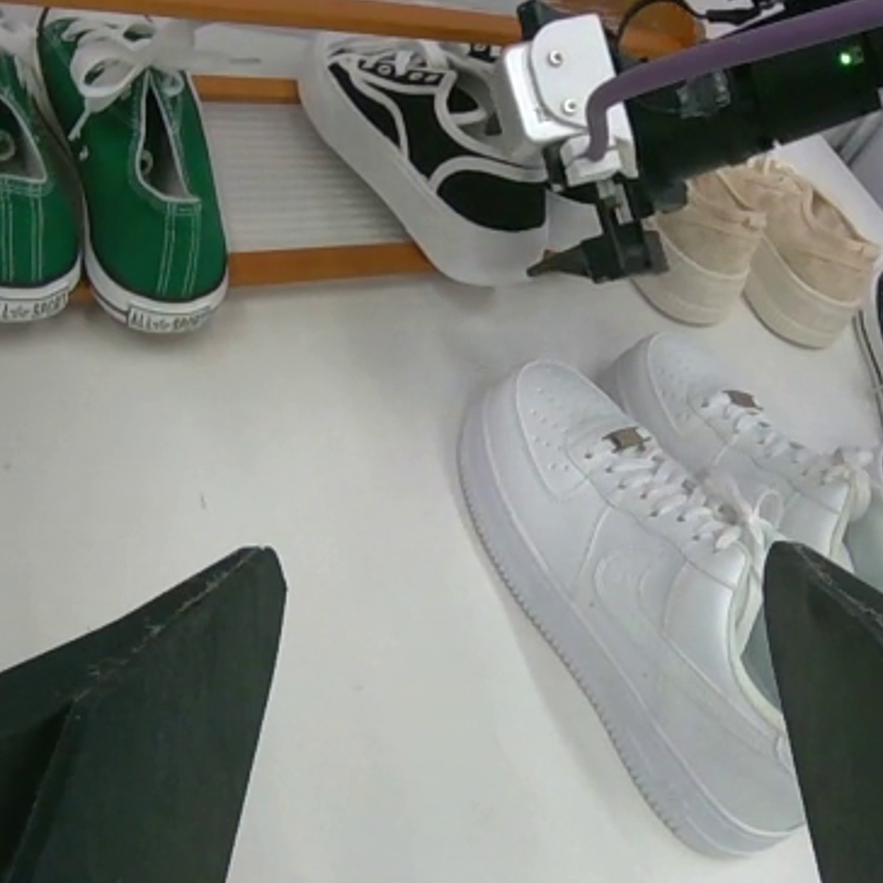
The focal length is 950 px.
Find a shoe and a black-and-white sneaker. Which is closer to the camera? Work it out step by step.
Shoe: pixel (634, 573), depth ≈ 43.9 cm
Black-and-white sneaker: pixel (401, 107), depth ≈ 58.2 cm
Comparison: 43.9 < 58.2
Answer: shoe
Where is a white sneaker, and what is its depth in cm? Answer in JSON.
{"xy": [665, 379], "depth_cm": 56.7}
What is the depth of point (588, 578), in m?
0.46
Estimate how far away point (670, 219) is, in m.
0.68
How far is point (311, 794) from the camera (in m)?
0.39
